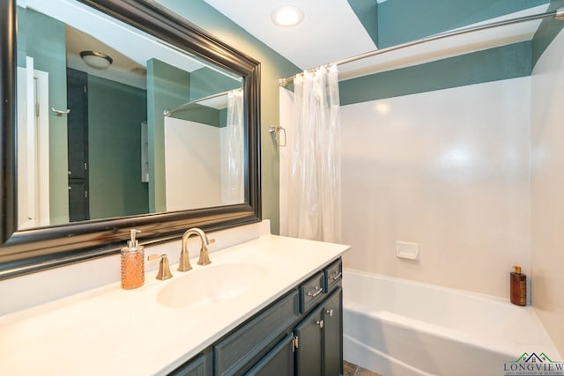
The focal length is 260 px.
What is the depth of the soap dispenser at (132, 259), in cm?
92.7
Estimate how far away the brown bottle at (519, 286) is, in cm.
178.6
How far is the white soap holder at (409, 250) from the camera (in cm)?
223.0
